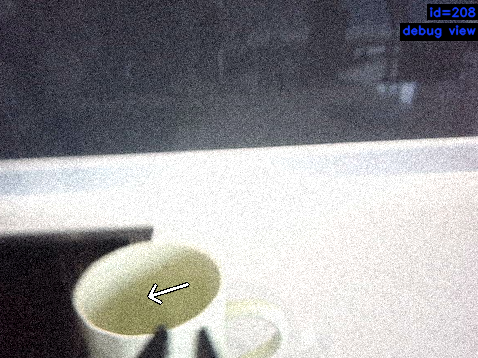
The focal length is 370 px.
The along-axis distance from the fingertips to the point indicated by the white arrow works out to 4.7 inches.
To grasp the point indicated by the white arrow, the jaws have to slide left.
